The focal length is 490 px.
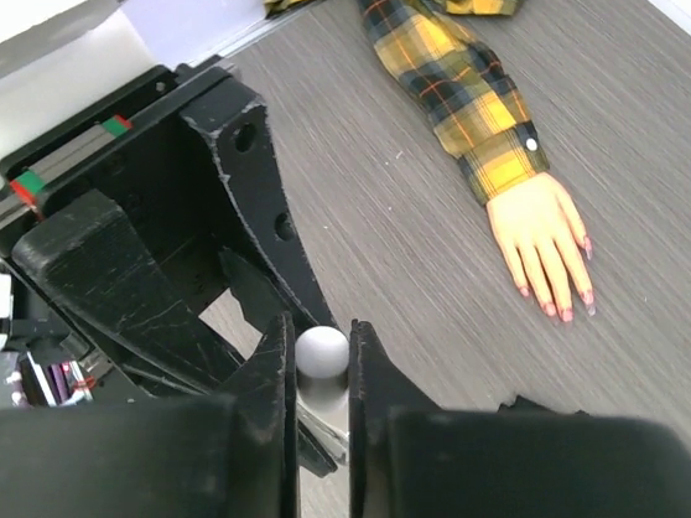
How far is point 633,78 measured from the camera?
1.828 feet

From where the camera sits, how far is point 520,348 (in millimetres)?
472

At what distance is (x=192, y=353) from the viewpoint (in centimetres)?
13.5

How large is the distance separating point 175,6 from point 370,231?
37.2 cm

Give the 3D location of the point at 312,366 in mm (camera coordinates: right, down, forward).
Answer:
(-9, 29, 129)

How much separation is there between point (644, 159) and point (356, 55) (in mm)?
348

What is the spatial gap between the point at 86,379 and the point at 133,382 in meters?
0.38

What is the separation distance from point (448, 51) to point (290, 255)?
0.46 m

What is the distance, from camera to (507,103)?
0.51 meters

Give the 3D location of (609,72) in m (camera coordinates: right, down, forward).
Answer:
(0.304, -0.214, 0.562)

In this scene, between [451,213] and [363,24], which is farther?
[363,24]

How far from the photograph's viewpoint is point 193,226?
15.4 cm

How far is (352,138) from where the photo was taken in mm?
561

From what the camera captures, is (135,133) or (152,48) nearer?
(135,133)

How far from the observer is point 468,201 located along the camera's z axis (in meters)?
0.53

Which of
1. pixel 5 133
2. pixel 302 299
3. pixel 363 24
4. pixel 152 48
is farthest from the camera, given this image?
pixel 152 48

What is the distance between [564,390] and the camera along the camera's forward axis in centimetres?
45.6

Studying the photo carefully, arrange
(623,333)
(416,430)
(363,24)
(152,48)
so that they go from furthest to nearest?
(152,48)
(363,24)
(623,333)
(416,430)

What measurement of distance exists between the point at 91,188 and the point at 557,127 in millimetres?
540

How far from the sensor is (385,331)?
487mm

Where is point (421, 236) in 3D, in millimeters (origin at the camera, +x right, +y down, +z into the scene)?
(80, -24, 517)

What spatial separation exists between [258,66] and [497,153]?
0.31m

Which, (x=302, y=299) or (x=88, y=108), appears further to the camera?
(x=302, y=299)
